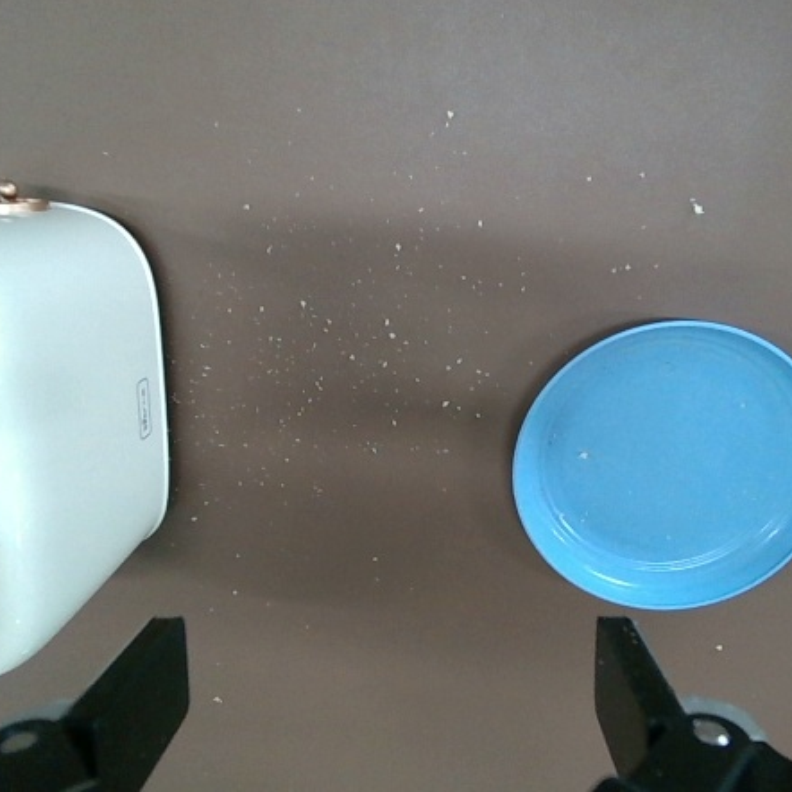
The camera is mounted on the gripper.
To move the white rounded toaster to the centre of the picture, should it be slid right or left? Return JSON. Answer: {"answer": "right"}
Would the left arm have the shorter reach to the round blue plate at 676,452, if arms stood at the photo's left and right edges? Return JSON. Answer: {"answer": "no"}
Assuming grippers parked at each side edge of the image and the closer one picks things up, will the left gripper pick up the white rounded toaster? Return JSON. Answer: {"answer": "yes"}
